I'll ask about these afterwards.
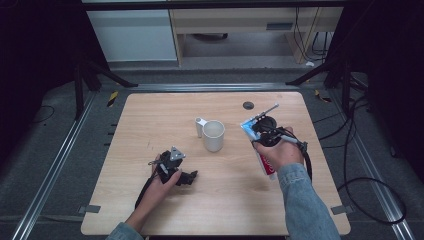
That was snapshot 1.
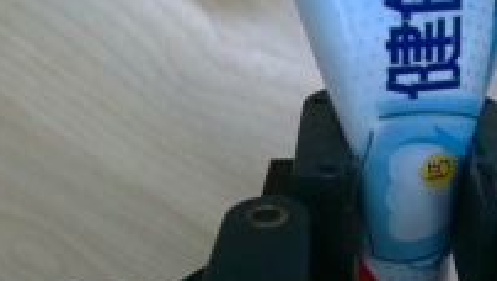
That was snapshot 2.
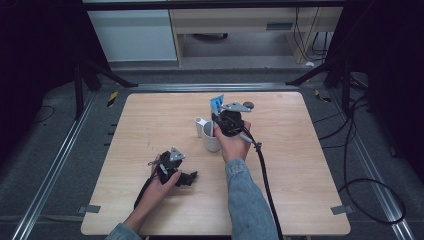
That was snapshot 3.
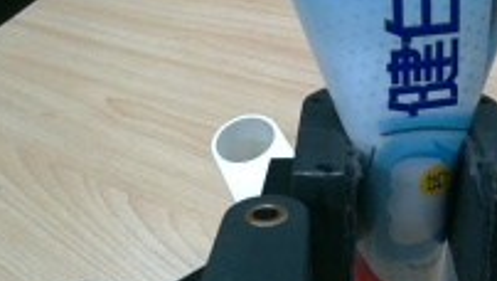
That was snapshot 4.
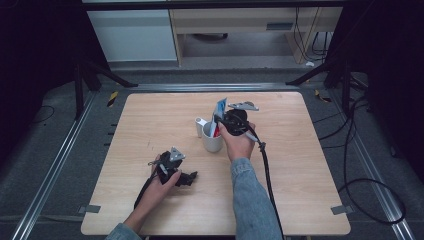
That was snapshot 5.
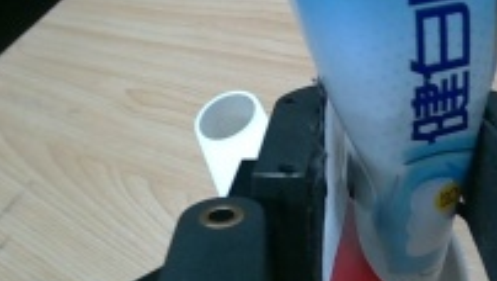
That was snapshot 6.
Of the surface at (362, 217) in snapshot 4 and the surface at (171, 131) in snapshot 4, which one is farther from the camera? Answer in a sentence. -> In terms of distance to the camera, between the surface at (171, 131) in snapshot 4 and the surface at (362, 217) in snapshot 4 the larger belongs to the surface at (171, 131) in snapshot 4.
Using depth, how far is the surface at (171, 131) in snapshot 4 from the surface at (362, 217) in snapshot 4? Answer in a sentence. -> The vector from the surface at (171, 131) in snapshot 4 to the surface at (362, 217) in snapshot 4 has a length of 0.255 m.
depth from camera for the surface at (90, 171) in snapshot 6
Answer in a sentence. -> Looking through the camera, the surface at (90, 171) in snapshot 6 is about 0.340 m away.
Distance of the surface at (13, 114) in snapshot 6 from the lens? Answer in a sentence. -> The estimated depth of the surface at (13, 114) in snapshot 6 from the camera is 0.411 m.
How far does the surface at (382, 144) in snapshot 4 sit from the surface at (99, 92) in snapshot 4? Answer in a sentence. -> The distance separating the surface at (99, 92) in snapshot 4 and the surface at (382, 144) in snapshot 4 is roughly 0.323 m.
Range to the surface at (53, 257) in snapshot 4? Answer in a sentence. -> By my estimate, the surface at (53, 257) in snapshot 4 is 0.295 m from the camera.
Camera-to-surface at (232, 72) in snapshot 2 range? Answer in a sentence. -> The surface at (232, 72) in snapshot 2 has a depth from the camera of 0.244 m.
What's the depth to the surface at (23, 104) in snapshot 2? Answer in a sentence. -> The surface at (23, 104) in snapshot 2 appears at a camera distance of 0.255 m.
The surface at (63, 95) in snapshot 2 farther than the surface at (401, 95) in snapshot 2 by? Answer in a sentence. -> The camera's distance to the surface at (63, 95) in snapshot 2 is greater than its distance to the surface at (401, 95) in snapshot 2 by 0.179 m.
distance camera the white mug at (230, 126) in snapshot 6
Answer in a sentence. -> By my estimate, the white mug at (230, 126) in snapshot 6 is 0.178 m from the camera.
